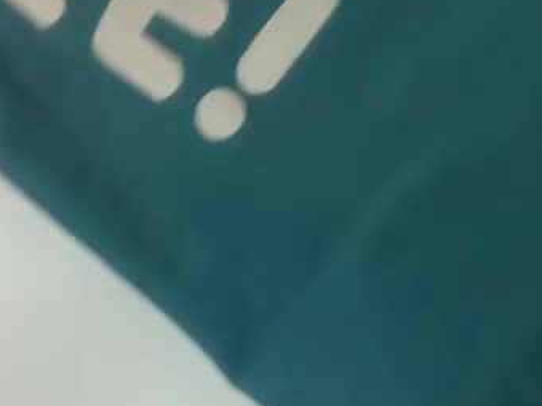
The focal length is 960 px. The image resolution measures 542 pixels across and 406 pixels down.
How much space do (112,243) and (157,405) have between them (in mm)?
44

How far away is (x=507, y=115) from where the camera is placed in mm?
231

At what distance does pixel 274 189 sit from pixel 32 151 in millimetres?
70

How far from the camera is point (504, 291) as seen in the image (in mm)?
231

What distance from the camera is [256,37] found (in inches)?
9.98

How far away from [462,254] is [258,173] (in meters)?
0.057

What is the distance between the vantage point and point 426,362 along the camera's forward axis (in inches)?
9.29

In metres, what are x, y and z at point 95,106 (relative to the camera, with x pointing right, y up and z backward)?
(-0.048, 0.026, -0.271)

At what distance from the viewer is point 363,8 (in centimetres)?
24.5

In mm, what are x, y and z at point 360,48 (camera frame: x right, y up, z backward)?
(23, 39, -246)

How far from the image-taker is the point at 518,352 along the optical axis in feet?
0.752

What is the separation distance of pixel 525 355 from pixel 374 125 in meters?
0.068

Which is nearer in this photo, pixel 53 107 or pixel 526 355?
pixel 526 355

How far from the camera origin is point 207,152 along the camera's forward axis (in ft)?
0.848

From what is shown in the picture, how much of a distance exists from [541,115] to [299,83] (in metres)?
0.062

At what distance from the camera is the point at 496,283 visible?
232 mm

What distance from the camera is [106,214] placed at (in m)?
0.267

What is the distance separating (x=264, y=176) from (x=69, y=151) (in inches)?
2.24

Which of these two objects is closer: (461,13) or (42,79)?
(461,13)

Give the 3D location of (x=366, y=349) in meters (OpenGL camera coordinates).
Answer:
(0.024, -0.037, -0.241)

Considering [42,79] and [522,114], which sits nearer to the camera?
[522,114]
